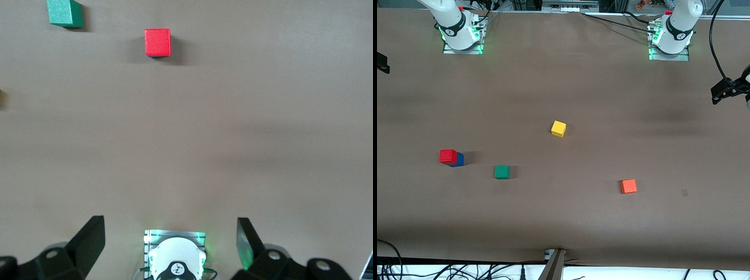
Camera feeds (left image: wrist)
If I want the fingers aimed exactly at the red block located at column 158, row 42, how do I shift them without going forward? Use cm.
left 4.7, up 22.5
How much more must the gripper move forward for its fingers to be level with the red block located at column 158, row 42? Use cm. Just the number.
32.4
